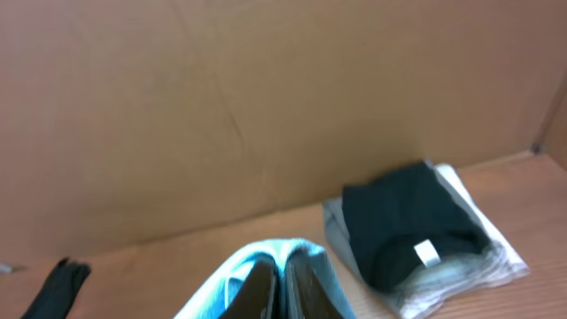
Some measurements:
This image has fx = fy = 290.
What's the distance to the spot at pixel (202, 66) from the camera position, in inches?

19.2 inches

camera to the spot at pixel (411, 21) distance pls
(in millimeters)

470 millimeters

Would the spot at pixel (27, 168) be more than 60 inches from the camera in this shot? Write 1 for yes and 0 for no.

0

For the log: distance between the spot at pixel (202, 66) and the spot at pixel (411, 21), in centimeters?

35.6 centimeters

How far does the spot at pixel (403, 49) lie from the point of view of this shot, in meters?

0.502 meters

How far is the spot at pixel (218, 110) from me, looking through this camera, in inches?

21.7 inches

